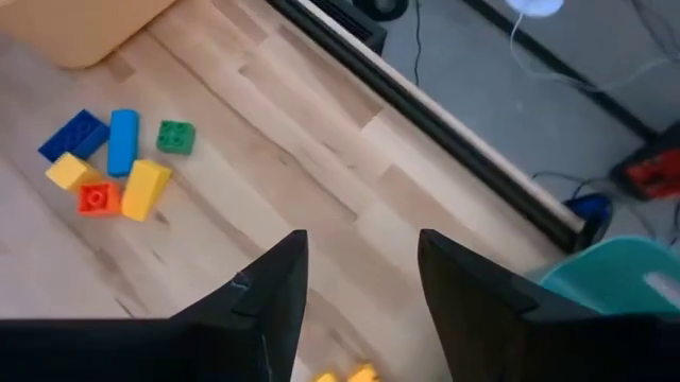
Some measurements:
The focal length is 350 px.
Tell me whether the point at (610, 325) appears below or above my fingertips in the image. The point at (610, 325) appears below the fingertips in the image.
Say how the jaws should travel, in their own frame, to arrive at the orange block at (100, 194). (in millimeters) The fingertips will meet the orange block at (100, 194) after a gripper-frame move of 255 millimeters to the left, 73 millimeters down and 230 millimeters forward.
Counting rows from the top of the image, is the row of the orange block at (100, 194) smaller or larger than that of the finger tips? The row number is smaller for the orange block at (100, 194).
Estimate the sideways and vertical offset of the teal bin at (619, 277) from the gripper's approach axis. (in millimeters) In the tool frame, pointing the fingers straight at the teal bin at (619, 277) calls for a shift of 241 millimeters to the right and 127 millimeters down.
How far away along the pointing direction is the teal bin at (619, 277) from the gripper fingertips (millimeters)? Measured along the approach axis, the fingertips are short of the teal bin at (619, 277) by 164 millimeters.
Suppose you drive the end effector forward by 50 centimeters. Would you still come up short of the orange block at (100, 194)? no
